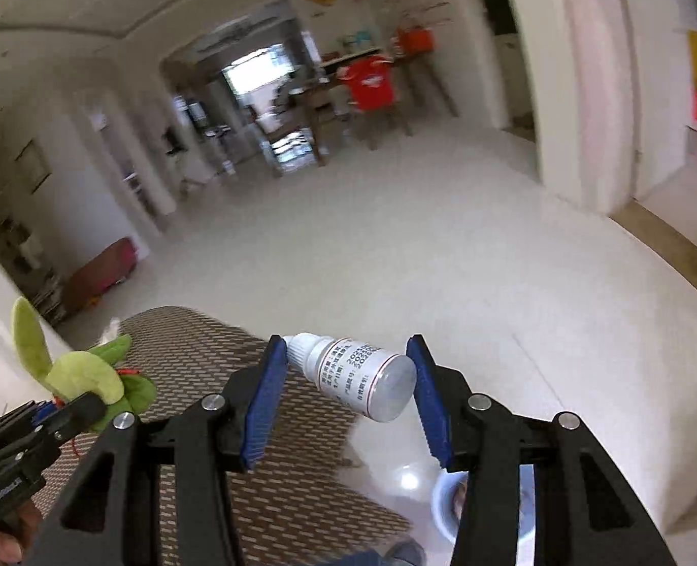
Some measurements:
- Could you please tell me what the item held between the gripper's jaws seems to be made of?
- Plastic
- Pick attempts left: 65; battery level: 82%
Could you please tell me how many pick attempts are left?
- 65 pick attempts
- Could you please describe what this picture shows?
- A gripper holds a small white labelled bottle above a woven surface in a room with a pale floor, with a table and a red chair in the background.
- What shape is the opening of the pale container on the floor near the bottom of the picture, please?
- Round
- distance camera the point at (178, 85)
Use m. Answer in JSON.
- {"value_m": 3.8}
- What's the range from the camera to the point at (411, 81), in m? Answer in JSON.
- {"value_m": 3.2}
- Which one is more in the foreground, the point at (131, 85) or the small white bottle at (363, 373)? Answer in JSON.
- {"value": "small white bottle at (363, 373)"}
